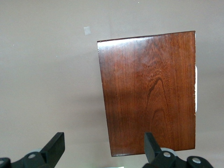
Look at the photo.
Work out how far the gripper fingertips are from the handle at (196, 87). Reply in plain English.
The handle at (196, 87) sits 322 millimeters from the gripper's fingertips.
